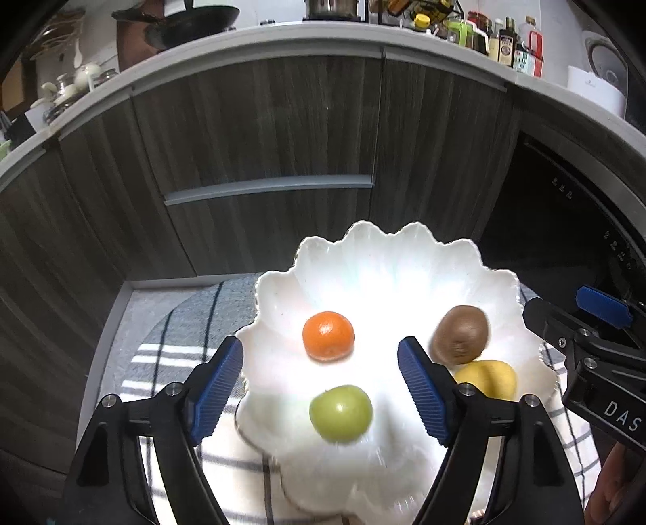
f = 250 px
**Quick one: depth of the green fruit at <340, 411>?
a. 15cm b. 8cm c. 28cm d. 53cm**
a. 15cm

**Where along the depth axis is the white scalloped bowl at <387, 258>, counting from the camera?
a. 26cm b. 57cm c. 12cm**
a. 26cm

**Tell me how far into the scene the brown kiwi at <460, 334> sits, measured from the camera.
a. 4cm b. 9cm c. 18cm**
c. 18cm

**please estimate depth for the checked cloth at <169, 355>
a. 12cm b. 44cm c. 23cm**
c. 23cm

